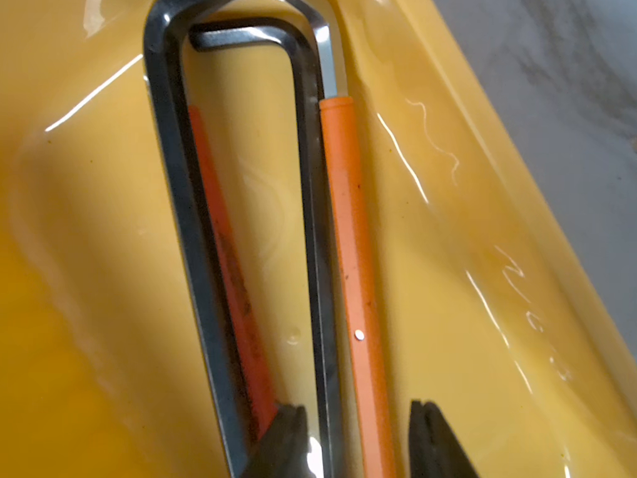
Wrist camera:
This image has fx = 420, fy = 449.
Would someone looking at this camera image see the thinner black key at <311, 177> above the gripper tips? Yes.
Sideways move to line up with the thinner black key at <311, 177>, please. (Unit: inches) Left by 0.7in.
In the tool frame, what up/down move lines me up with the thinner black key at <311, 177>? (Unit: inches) Up by 1.1in.
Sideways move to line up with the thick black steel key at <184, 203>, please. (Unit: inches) Left by 2.2in.
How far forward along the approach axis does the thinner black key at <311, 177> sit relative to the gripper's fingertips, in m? 0.060m.
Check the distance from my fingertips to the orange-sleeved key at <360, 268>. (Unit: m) 0.048m.
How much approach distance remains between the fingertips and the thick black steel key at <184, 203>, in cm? 5.1cm.
